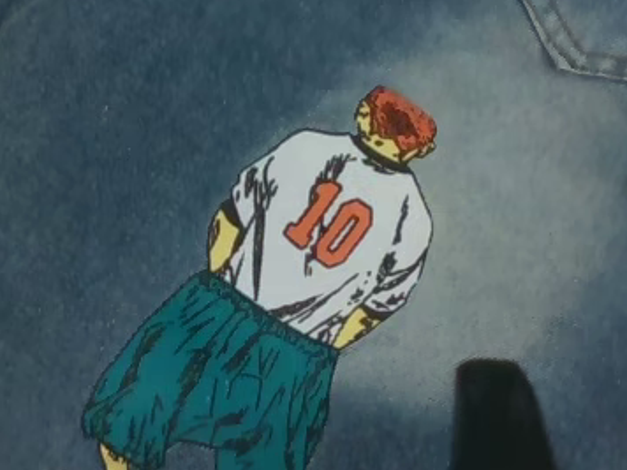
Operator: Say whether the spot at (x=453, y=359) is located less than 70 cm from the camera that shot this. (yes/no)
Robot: Yes
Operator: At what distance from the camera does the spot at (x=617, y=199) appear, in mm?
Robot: I'd say 341 mm.
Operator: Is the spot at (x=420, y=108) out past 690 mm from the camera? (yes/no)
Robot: No
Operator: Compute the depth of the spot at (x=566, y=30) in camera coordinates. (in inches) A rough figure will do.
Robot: Estimated at 14 in.
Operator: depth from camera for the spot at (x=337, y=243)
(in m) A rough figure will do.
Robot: It's roughly 0.33 m from the lens.
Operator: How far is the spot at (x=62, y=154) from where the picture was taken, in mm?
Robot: Around 319 mm.
